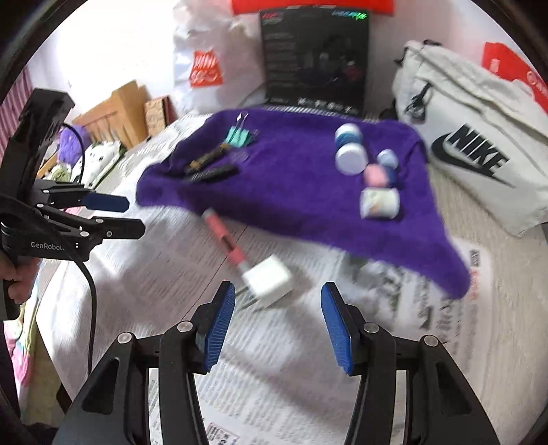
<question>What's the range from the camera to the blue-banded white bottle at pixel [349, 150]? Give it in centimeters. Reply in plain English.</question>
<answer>In this image, the depth of the blue-banded white bottle at pixel [349, 150] is roughly 21.8 centimeters.</answer>
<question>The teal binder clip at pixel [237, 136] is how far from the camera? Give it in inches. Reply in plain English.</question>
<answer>The estimated depth of the teal binder clip at pixel [237, 136] from the camera is 11.6 inches.</answer>
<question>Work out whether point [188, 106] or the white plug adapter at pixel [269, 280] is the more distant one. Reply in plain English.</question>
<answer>Of point [188, 106] and the white plug adapter at pixel [269, 280], the one farther from the camera is point [188, 106].</answer>
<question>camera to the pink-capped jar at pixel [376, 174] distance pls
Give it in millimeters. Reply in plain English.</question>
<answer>The pink-capped jar at pixel [376, 174] sits 214 millimeters from the camera.</answer>
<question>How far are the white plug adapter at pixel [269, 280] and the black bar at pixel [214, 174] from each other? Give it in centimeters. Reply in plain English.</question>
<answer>Measured in 3D, the distance from the white plug adapter at pixel [269, 280] to the black bar at pixel [214, 174] is 16.0 centimeters.</answer>
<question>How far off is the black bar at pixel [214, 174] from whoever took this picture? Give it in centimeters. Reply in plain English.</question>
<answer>From where the picture was taken, the black bar at pixel [214, 174] is about 24.5 centimeters away.</answer>
